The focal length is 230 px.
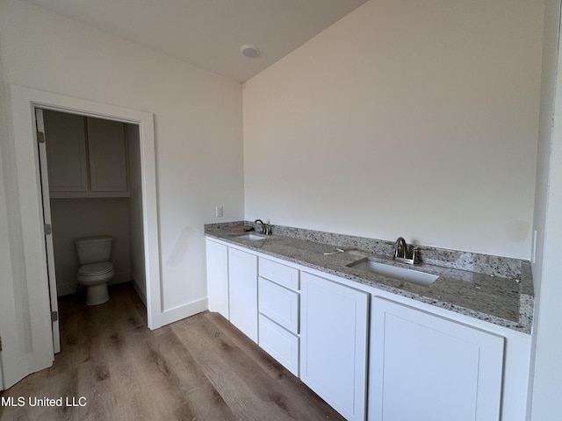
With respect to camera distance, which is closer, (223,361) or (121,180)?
(223,361)

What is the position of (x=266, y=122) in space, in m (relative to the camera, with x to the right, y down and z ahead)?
(-0.16, -0.95, 2.44)

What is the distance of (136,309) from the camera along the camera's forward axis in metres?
2.59

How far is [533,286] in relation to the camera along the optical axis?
0.78 metres

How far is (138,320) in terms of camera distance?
235 centimetres

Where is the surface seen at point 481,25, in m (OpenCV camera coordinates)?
(1.01, -0.93, 1.14)

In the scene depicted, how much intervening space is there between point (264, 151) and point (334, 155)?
3.00 ft

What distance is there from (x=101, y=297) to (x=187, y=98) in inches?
100

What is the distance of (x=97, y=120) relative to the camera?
9.76ft

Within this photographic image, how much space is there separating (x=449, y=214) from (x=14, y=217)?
282 centimetres

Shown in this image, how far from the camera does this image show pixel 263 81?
2.44 meters

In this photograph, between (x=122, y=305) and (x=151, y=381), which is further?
(x=122, y=305)

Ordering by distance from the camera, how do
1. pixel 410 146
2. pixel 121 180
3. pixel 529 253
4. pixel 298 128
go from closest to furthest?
pixel 529 253 → pixel 410 146 → pixel 298 128 → pixel 121 180

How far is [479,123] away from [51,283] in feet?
10.1

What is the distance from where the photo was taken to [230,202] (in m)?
2.69

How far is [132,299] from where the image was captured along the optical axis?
9.29 ft

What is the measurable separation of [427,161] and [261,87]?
1.89m

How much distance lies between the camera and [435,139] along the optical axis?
52.1 inches

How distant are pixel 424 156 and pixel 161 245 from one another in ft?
7.59

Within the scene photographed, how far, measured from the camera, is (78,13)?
5.45ft

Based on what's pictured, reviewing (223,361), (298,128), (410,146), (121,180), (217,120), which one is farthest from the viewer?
(121,180)

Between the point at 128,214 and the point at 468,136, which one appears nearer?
the point at 468,136

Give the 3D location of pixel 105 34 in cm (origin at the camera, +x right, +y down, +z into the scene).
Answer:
(-144, -145, 186)
